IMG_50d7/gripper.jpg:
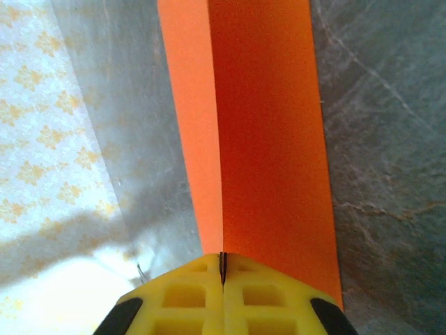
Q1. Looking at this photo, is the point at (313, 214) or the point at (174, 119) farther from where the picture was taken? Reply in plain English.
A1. I think the point at (174, 119).

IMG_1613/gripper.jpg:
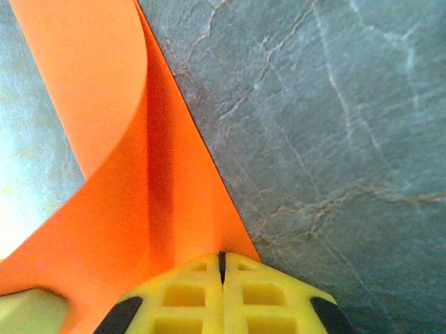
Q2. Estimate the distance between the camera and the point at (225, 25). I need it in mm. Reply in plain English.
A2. Roughly 64 millimeters from the viewpoint.

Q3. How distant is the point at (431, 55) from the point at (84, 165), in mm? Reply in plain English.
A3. My estimate is 166 millimeters.

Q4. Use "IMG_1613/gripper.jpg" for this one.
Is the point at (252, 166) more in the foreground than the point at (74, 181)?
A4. Yep

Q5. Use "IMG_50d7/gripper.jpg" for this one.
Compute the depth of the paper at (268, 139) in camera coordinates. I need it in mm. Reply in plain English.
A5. I'd estimate 85 millimeters.

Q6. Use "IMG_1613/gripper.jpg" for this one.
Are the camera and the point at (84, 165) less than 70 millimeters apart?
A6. Nope

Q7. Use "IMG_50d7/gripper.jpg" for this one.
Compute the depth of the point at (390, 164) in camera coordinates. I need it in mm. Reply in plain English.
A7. The camera is 63 millimeters from the point at (390, 164).

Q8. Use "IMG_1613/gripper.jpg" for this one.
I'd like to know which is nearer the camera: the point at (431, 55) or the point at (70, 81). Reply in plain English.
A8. That's the point at (431, 55).

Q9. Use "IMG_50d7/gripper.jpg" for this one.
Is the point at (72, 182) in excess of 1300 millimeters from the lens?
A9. Nope

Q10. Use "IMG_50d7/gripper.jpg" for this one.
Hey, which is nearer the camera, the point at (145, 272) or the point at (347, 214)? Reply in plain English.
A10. The point at (347, 214), it seems.

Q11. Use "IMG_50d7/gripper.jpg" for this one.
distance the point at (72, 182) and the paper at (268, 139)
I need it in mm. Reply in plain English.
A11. approx 707 millimeters

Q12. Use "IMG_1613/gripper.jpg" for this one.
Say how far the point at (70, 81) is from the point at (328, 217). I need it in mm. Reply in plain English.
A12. Approximately 136 millimeters.

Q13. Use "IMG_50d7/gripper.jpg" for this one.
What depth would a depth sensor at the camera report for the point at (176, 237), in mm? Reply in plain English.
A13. Close to 260 millimeters.

